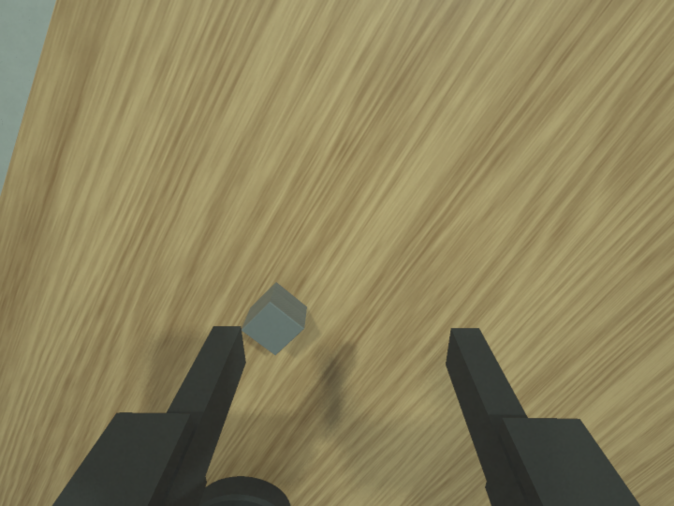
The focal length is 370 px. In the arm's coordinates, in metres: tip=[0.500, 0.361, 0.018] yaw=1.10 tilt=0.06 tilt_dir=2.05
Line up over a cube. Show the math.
Cube: pixel (275, 319)
Going straight down, the gripper lands at: (340, 251)
Gap right in the picture ≈ -0.043 m
Gap up in the picture ≈ -0.035 m
Picture right, in the arm's axes = (cos(yaw), sin(yaw)) = (cos(1.10), sin(1.10)) = (0.454, 0.891)
Picture up, in the arm's axes = (-sin(yaw), cos(yaw)) = (-0.891, 0.454)
Move = gap right × picture right + gap up × picture up = -0.043 × (0.454, 0.891) + (-0.035) × (-0.891, 0.454) = (0.012, -0.054) m
Target = tip + move = (0.500, 0.361) + (0.012, -0.054) = (0.512, 0.307) m
Distance to move = √(0.012² + (-0.054)²) = 0.055 m
Lined up already (within 0.02 m)? 0.055 ≥ 0.02, so no
